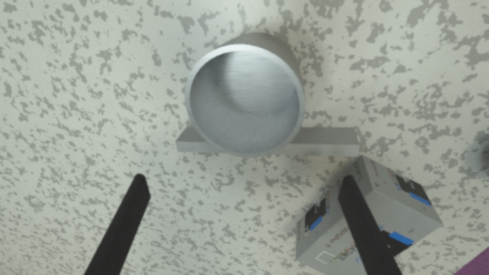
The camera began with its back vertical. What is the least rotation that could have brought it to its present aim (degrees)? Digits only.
56
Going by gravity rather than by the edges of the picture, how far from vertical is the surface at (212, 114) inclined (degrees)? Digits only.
3
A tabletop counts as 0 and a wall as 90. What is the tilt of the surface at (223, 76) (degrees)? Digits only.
0
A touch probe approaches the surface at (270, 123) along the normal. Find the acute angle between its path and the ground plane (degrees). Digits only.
5
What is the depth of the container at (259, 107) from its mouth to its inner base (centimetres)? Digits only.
4.2
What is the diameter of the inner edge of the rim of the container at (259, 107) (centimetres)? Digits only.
5.4
